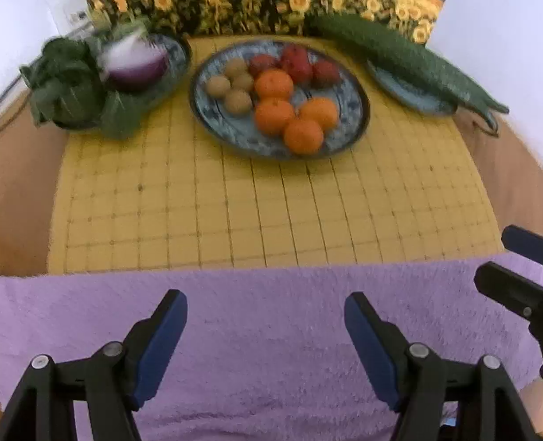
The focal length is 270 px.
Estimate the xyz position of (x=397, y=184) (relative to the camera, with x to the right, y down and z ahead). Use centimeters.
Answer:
(12.1, -3.5, 23.8)

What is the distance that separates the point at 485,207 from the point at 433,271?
0.438ft

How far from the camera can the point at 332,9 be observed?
27.8 cm

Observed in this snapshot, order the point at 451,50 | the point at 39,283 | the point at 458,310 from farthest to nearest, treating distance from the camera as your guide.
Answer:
1. the point at 451,50
2. the point at 458,310
3. the point at 39,283

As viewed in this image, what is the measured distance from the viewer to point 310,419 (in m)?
0.15

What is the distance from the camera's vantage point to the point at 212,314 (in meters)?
0.18

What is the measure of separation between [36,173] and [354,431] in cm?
37.6

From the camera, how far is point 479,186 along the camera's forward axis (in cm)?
25.6

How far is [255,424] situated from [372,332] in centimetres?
12.3

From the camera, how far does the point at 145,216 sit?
199 millimetres

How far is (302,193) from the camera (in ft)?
0.73

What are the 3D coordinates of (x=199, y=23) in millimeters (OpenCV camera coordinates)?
(-92, -258, 277)

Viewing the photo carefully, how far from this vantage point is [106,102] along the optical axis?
19.0 cm

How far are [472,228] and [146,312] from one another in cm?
31.6

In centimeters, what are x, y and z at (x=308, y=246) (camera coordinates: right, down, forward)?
(2.9, 2.0, 20.6)

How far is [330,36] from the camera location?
0.892ft

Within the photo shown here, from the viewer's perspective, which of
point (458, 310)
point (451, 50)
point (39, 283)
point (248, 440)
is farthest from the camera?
point (451, 50)

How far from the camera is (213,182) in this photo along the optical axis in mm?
216

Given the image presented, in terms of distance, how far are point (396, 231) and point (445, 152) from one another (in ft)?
0.45

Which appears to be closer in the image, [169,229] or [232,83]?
[169,229]

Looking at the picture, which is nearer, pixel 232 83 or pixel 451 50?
pixel 232 83

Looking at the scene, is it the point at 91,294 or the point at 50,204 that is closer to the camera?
the point at 91,294

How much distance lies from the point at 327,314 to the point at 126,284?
0.486 ft
